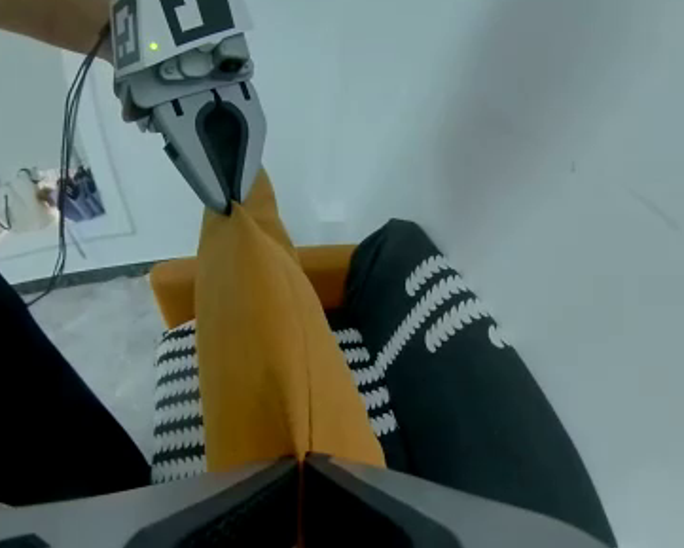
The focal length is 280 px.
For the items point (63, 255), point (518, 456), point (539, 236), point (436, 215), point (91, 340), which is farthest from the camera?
point (63, 255)

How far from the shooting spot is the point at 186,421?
47.9 cm

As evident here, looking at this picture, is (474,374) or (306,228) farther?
(306,228)

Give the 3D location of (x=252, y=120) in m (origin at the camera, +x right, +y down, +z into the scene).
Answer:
(-0.077, -0.142, 0.240)

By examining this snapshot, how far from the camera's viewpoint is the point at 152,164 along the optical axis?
1.035 meters

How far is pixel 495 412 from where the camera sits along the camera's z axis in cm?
40.1

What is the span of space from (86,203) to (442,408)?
1568 mm

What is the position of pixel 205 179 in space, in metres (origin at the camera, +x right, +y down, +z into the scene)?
(-0.110, -0.081, 0.216)

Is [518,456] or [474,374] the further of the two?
[474,374]

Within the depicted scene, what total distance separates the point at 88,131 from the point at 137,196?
0.355 metres

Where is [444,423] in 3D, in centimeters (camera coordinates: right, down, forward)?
(19.2, 26.5, 46.9)

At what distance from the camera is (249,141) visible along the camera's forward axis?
243 millimetres

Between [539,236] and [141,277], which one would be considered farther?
[141,277]

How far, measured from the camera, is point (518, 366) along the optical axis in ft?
1.366

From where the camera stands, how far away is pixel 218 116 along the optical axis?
0.231 meters

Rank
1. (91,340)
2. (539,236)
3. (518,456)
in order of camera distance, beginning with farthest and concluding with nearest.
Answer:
(91,340), (539,236), (518,456)

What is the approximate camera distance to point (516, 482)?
0.329 metres

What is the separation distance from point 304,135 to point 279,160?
0.473ft

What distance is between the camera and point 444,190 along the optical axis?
61.9 centimetres

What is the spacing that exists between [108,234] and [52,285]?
484 mm

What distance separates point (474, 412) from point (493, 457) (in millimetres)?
79

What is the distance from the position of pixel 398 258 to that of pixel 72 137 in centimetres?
138.5

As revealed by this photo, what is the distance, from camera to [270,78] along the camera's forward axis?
3.170 ft
